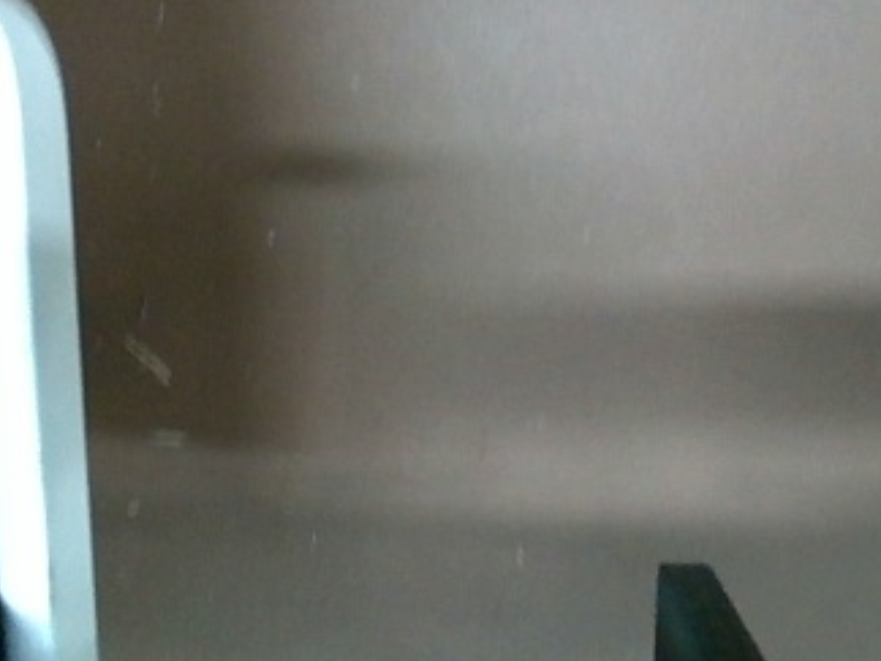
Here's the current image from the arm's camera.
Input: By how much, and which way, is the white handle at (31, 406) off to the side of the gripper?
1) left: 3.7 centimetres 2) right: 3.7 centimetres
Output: 1
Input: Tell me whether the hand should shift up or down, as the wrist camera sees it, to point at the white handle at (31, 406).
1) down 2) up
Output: 2
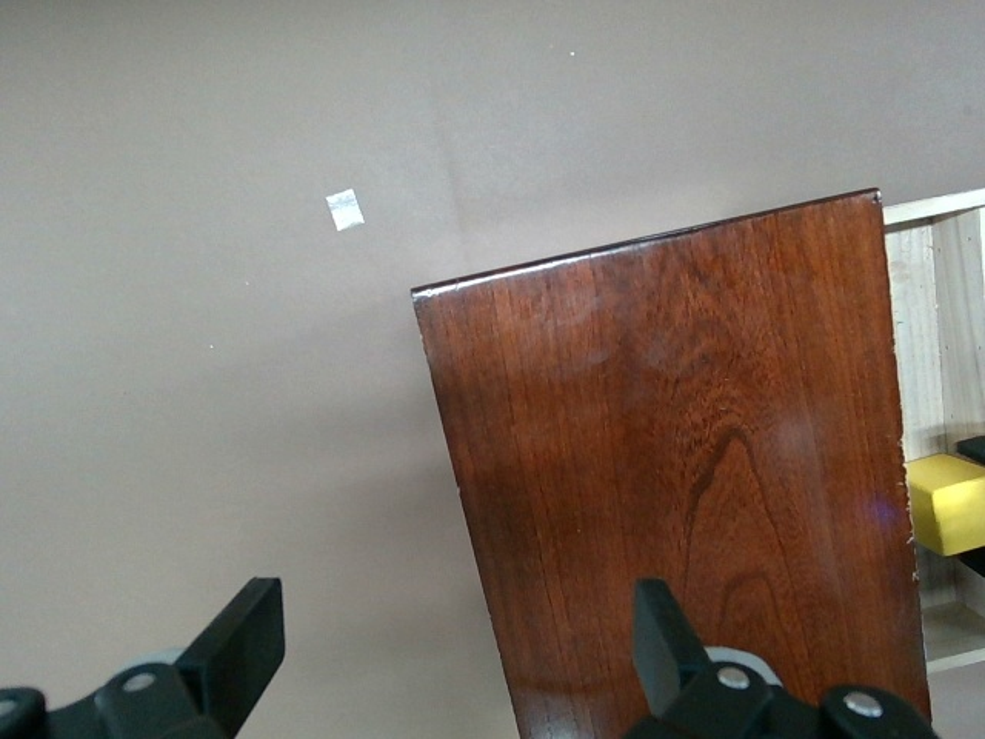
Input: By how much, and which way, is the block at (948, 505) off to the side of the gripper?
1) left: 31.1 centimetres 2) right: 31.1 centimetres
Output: 2
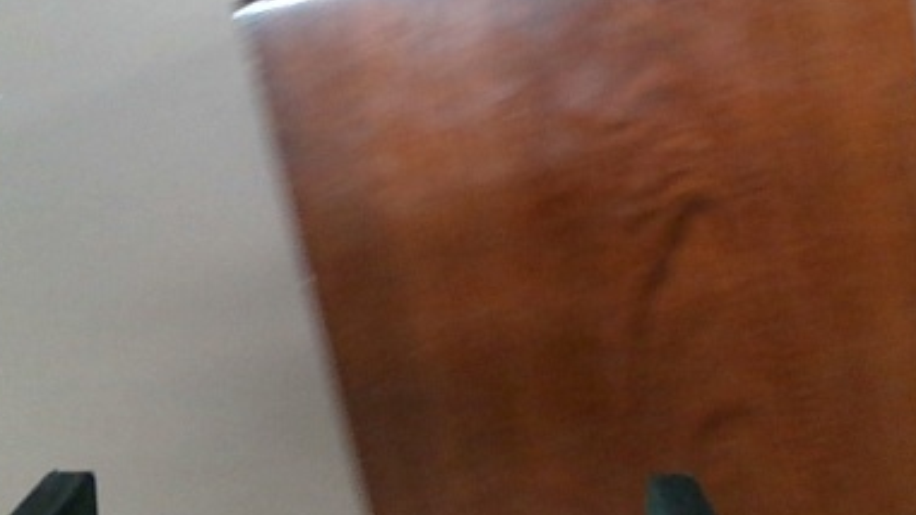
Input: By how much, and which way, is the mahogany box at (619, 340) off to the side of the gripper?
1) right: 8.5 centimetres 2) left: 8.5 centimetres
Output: 1
